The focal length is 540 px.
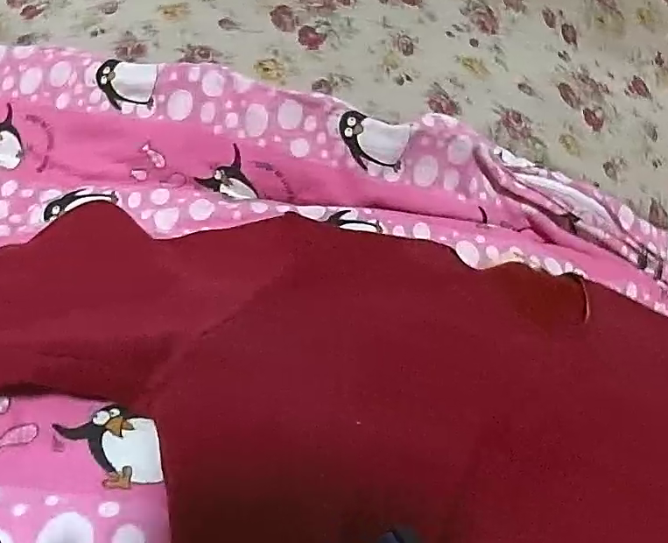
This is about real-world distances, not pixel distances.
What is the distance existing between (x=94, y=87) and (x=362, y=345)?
0.964 ft

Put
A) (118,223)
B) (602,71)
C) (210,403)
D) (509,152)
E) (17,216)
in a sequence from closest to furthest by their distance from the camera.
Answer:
(210,403), (118,223), (17,216), (509,152), (602,71)

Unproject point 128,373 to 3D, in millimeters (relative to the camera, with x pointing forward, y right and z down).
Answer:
(182, -74, 36)

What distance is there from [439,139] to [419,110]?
45 millimetres

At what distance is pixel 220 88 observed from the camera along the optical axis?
1.239 feet

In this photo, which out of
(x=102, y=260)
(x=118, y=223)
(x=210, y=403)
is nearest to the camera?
(x=210, y=403)

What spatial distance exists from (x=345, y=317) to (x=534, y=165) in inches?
9.84

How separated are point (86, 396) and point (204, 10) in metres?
0.360

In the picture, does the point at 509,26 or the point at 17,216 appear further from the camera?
the point at 509,26

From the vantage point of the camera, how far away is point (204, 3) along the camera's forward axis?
417 mm

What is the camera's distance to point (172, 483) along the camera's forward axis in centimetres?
15.0

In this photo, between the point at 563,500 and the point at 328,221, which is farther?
the point at 328,221

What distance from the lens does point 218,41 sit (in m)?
0.411

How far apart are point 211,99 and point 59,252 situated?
189 millimetres

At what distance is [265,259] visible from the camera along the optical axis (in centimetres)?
28.6

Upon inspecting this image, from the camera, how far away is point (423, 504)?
15.8 centimetres

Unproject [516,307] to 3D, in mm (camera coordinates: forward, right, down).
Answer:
(293, 103, 16)

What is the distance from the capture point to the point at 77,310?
0.203 metres

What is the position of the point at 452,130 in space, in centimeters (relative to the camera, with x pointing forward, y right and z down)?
(38.4, 9.0, -10.4)

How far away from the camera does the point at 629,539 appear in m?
0.164

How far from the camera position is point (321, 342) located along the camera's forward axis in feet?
0.721

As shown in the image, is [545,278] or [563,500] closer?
[563,500]
